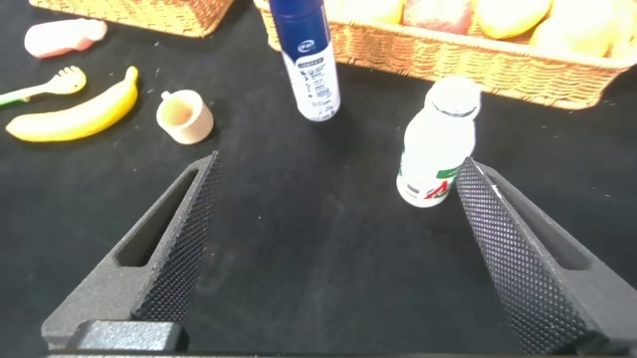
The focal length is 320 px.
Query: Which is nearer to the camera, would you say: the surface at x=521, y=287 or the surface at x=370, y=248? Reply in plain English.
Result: the surface at x=521, y=287
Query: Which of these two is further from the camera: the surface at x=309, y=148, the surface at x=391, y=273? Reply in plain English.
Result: It would be the surface at x=309, y=148.
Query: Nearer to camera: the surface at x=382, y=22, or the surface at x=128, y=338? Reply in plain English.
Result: The surface at x=128, y=338, I think.
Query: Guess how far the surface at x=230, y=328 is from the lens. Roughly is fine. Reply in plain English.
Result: 30 cm, roughly.
